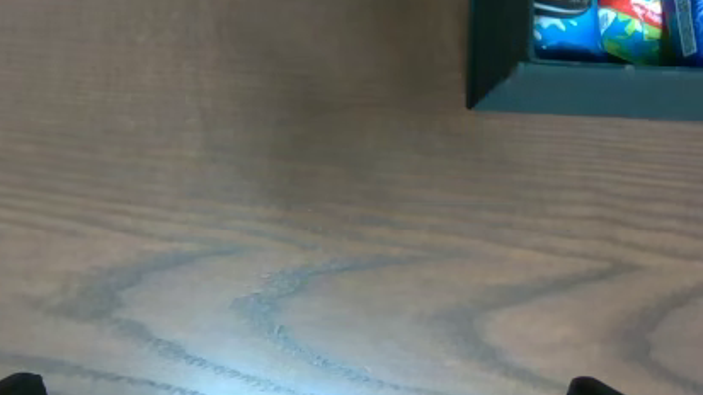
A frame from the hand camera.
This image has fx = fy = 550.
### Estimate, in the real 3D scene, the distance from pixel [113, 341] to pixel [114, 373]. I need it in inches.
0.7 inches

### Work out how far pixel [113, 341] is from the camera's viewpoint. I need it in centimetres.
29.3 centimetres

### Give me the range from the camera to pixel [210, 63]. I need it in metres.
0.314 metres

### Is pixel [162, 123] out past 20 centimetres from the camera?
yep

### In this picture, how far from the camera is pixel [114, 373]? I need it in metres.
0.292 metres

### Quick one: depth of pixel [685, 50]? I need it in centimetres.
28.9 centimetres

